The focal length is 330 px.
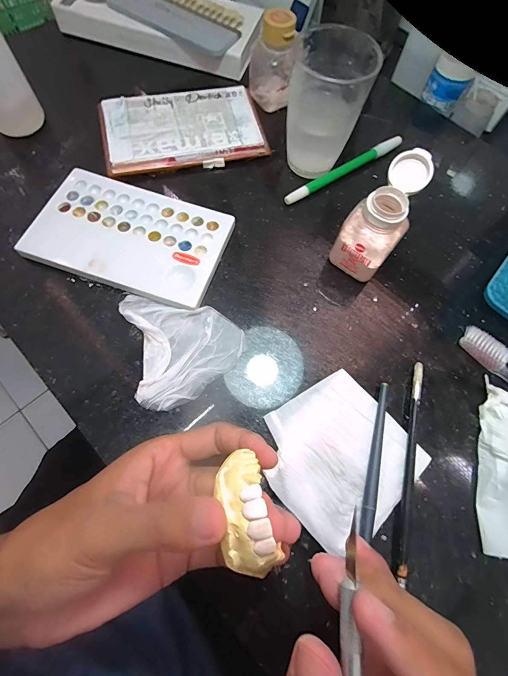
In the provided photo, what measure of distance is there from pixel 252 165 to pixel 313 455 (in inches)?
10.61

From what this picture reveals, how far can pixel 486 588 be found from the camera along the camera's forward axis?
8.04 inches

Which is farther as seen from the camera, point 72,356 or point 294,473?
point 72,356

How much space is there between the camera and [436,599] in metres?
0.200

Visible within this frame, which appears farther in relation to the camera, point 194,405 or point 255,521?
point 194,405

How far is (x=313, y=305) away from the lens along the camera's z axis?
269mm

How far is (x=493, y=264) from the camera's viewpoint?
0.954ft

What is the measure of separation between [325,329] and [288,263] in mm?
66

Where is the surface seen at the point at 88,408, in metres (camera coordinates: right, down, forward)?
(-0.117, 0.050, 0.231)

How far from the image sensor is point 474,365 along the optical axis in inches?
10.10

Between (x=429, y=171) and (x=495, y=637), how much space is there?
0.984 feet

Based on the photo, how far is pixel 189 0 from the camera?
35.5 cm

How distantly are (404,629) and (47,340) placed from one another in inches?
10.33

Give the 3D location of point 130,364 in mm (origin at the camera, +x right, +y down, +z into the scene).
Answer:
(-92, 20, 244)

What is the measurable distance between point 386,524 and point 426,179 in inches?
9.32

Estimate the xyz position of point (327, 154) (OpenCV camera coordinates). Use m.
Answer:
(0.066, -0.164, 0.293)

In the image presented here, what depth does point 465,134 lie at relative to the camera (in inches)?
14.73

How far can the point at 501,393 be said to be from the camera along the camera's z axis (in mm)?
236

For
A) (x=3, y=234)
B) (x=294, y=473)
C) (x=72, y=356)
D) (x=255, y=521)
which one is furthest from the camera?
(x=3, y=234)

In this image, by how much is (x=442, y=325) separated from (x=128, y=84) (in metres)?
0.407

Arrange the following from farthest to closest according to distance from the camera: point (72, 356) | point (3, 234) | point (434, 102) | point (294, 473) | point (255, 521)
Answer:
1. point (434, 102)
2. point (3, 234)
3. point (72, 356)
4. point (294, 473)
5. point (255, 521)

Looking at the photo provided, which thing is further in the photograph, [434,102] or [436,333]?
[434,102]

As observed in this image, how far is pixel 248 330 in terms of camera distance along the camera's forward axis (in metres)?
0.259
